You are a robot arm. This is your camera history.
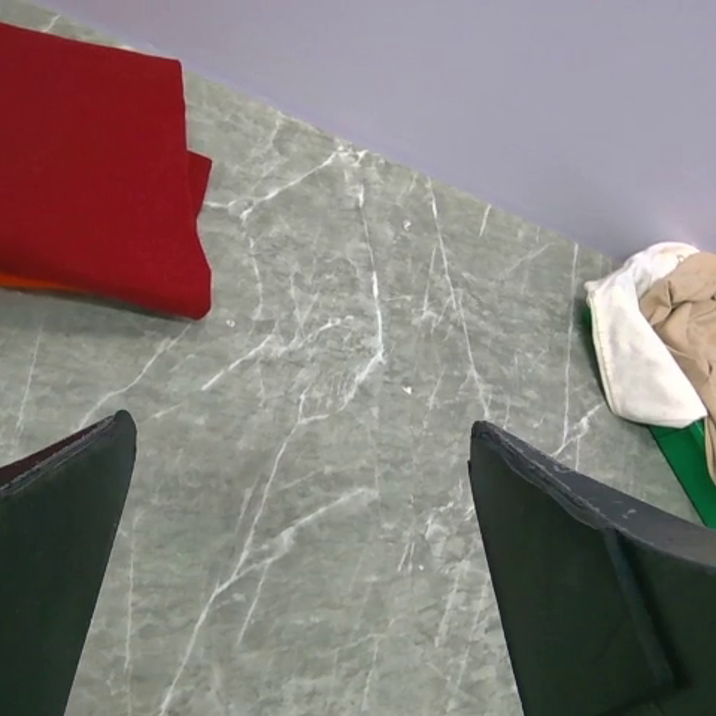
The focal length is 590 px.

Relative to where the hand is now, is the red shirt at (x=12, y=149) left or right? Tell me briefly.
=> For the red shirt at (x=12, y=149), it's left.
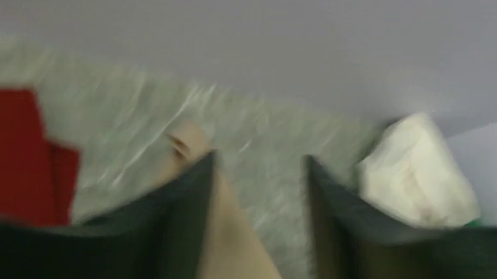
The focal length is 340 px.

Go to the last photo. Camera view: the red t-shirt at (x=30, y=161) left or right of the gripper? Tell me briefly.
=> Going by the photo, left.
